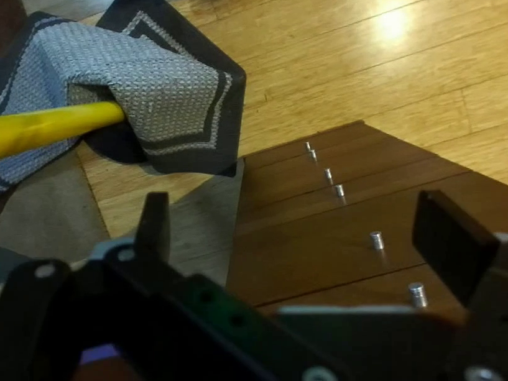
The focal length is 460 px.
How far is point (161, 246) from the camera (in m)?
0.133
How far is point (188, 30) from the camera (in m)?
1.324
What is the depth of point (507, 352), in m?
0.074
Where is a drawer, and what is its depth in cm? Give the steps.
Position in the image: (433, 168)
Endpoints: (236, 224), (454, 163)
Apparent span = √((454 − 236)² + (224 − 163)²) = 226 px
True span ≈ 34.0 cm
Depth = focal length × true span ÷ apparent span = 460 × 34.0 ÷ 226 = 69.2 cm
